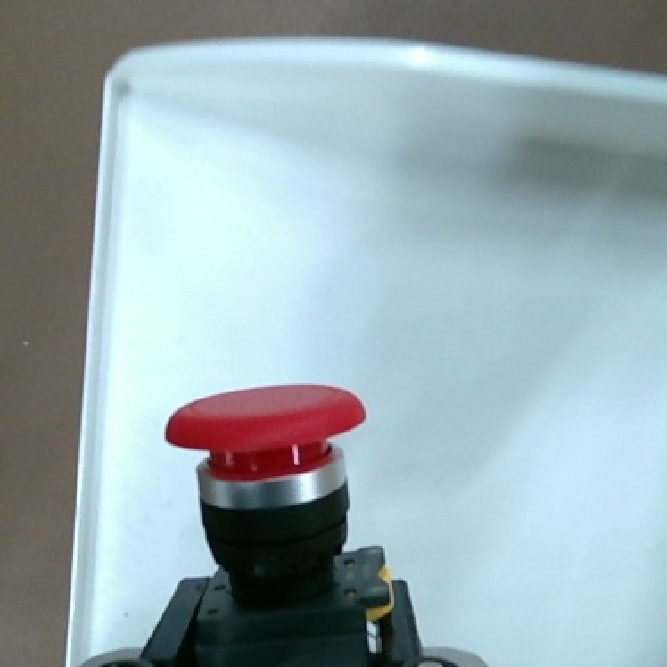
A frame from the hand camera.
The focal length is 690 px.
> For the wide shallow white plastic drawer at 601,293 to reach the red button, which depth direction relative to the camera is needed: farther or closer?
closer
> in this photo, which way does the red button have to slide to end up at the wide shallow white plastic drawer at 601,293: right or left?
right
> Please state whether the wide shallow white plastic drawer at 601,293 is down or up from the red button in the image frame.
up
